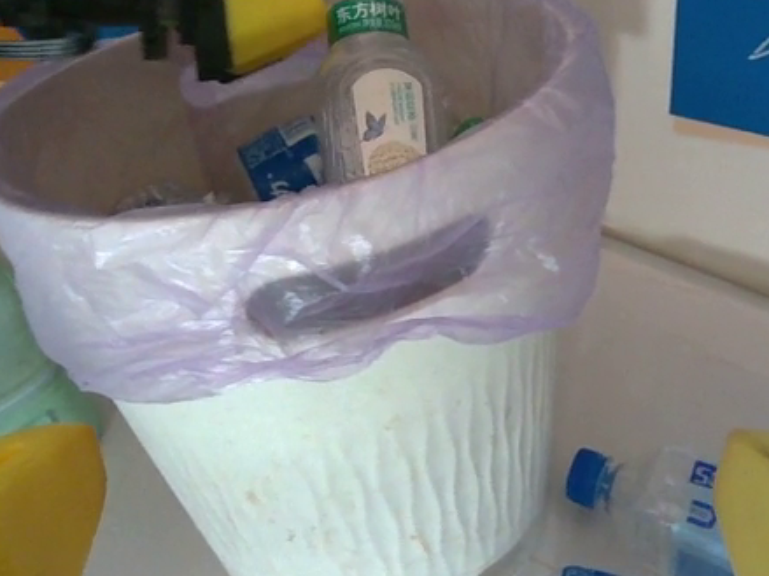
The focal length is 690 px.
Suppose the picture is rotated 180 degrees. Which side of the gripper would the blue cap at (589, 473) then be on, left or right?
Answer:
left
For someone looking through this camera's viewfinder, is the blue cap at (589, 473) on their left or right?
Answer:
right
